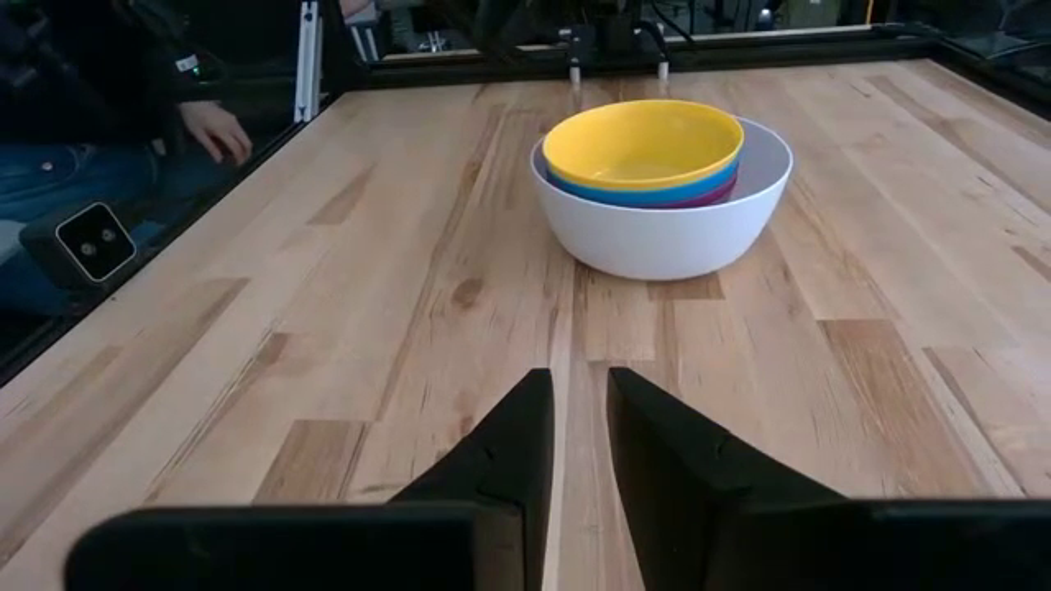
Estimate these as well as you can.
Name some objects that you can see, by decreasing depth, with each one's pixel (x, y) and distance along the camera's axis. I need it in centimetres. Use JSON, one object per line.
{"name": "yellow bowl", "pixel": [641, 145], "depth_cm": 37.6}
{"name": "black camera device", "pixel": [84, 248], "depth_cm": 35.3}
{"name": "white bowl", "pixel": [631, 243], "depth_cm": 30.1}
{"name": "purple bowl", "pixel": [720, 194], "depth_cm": 30.0}
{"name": "blue bowl", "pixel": [685, 192], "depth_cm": 28.7}

